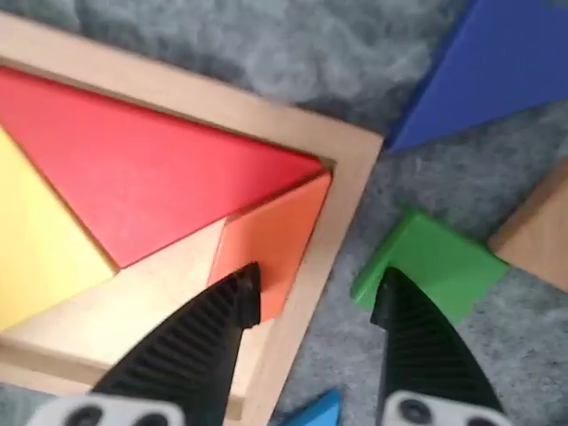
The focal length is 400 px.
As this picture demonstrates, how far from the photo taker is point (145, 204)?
0.398 ft

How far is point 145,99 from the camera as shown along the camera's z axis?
0.362 feet

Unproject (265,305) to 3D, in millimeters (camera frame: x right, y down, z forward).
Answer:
(-5, 33, 136)

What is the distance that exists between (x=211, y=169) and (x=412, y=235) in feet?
0.205

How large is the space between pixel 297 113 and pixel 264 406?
11.0 cm

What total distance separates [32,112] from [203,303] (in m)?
0.071

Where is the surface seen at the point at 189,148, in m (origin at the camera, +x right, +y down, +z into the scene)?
(-0.025, -0.017, 0.114)

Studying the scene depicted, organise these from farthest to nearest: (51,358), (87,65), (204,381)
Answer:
(51,358) → (87,65) → (204,381)

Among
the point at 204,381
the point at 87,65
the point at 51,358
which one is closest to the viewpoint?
the point at 204,381

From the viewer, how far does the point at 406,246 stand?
12.3 centimetres

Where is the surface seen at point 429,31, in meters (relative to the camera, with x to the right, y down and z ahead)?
(0.039, -0.046, 0.106)

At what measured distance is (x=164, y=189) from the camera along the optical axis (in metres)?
0.119

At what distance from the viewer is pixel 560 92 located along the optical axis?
0.103 metres

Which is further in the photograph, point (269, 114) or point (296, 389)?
point (296, 389)

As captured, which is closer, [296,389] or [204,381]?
[204,381]

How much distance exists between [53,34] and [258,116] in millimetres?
56

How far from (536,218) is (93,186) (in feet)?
0.425

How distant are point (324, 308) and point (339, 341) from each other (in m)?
0.016

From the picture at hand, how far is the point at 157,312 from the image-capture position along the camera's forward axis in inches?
5.70

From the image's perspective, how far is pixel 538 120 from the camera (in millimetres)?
113

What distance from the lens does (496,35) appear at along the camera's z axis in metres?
0.098

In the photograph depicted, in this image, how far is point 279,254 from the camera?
0.415ft
